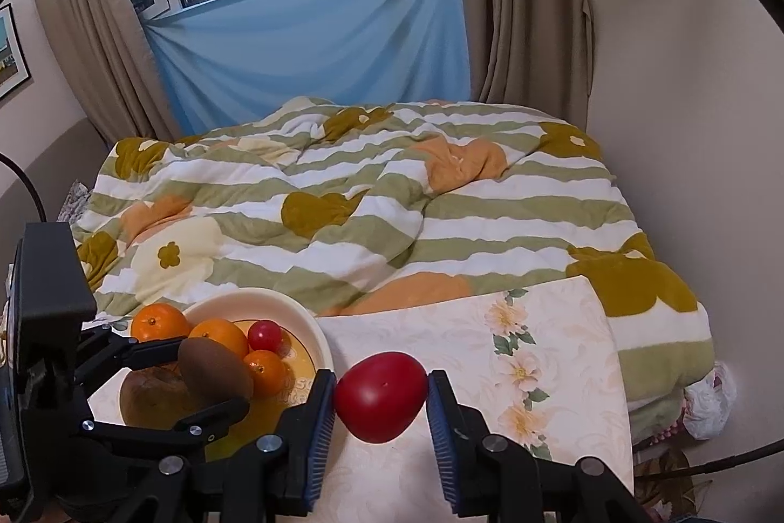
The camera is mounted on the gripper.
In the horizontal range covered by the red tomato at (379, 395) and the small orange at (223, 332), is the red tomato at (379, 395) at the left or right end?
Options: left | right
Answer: right
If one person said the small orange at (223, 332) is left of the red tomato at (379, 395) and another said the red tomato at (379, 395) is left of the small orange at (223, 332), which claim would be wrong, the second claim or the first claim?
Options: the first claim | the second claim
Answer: the second claim
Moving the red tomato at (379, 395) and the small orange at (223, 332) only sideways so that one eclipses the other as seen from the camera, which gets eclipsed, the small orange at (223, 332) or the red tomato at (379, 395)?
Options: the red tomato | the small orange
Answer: the small orange
